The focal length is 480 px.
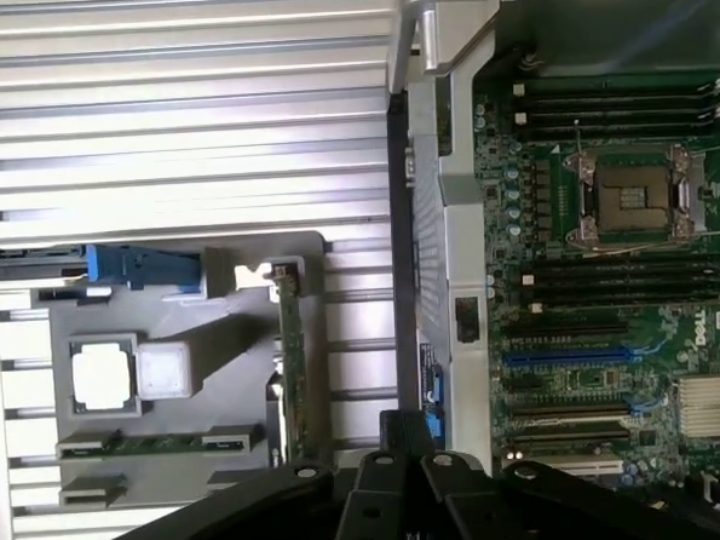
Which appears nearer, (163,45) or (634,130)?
(634,130)

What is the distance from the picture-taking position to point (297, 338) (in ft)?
1.069

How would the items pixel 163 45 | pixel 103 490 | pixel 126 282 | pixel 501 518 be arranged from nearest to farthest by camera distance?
pixel 501 518, pixel 126 282, pixel 103 490, pixel 163 45

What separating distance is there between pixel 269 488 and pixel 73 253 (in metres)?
0.183

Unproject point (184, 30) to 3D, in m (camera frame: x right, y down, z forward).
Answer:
(-0.138, -0.189, 0.379)

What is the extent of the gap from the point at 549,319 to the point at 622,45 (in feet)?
0.627

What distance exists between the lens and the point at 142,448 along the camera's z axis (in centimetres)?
35.4

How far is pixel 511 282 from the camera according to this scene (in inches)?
13.88

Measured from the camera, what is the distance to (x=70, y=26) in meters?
0.380

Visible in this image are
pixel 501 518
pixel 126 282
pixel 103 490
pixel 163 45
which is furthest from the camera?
pixel 163 45

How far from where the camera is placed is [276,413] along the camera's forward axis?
29.7 centimetres

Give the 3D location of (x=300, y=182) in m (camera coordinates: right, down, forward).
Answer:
(-0.047, -0.069, 0.378)

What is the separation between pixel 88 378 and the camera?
357 millimetres

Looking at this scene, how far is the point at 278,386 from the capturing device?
300 mm

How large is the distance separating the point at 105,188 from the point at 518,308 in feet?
1.100

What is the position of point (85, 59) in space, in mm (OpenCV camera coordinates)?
(-217, -166, 380)

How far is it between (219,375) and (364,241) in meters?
0.155

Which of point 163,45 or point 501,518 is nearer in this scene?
point 501,518

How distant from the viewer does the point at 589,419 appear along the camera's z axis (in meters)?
0.351

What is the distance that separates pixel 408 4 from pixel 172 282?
0.676 ft

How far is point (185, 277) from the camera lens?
31.5 cm

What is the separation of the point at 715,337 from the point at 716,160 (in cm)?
13.2
